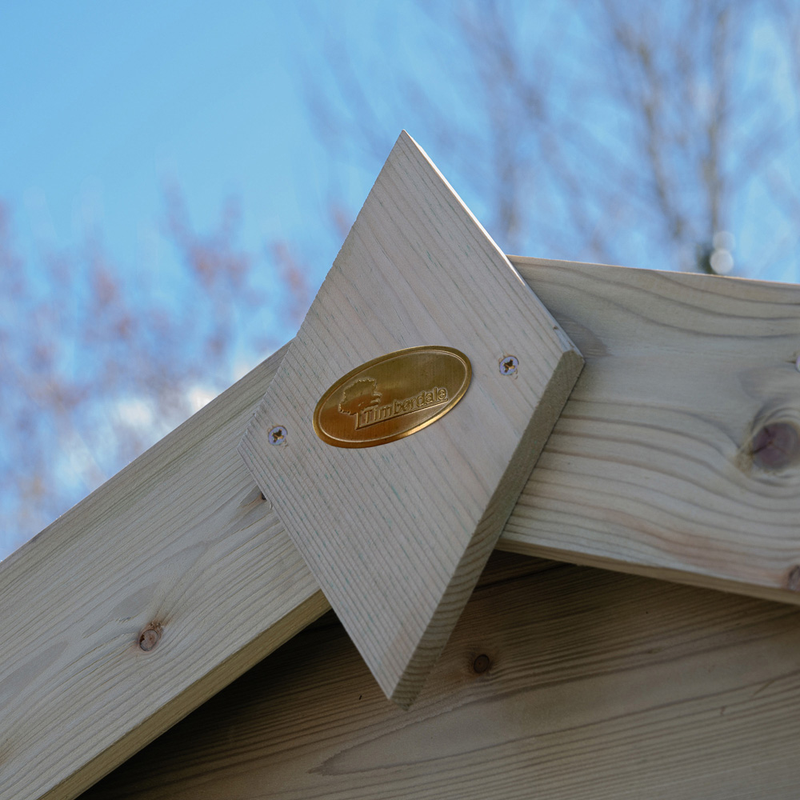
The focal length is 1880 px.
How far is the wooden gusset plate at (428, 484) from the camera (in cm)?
63.6
